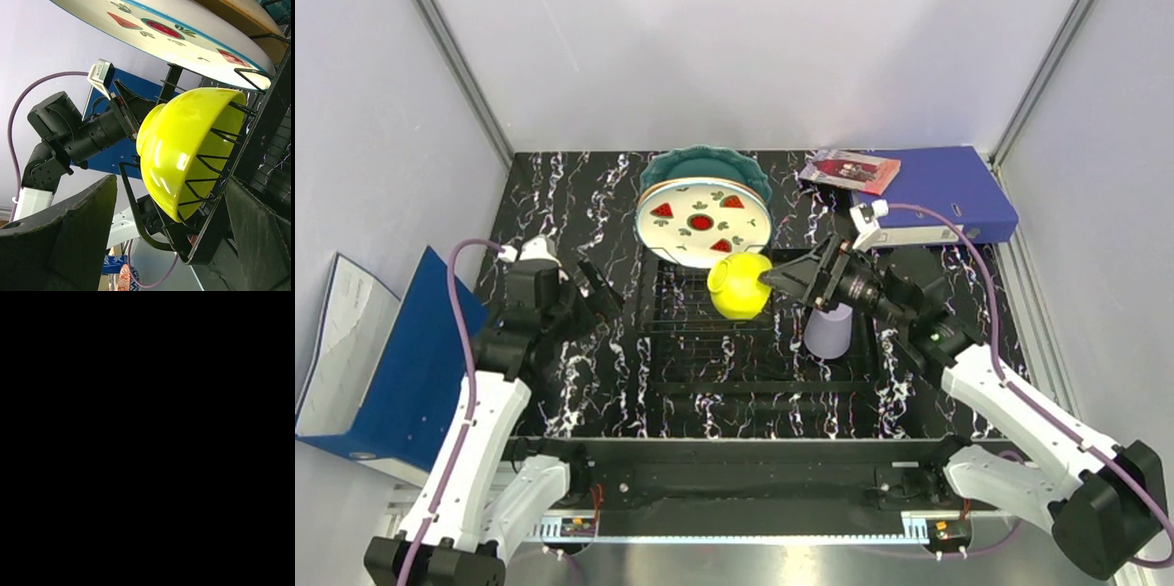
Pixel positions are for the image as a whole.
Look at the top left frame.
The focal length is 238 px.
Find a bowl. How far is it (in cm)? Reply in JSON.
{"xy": [187, 152], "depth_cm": 15.3}
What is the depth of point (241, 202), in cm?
11.3
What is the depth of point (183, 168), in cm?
15.4
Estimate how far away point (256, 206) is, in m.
0.092
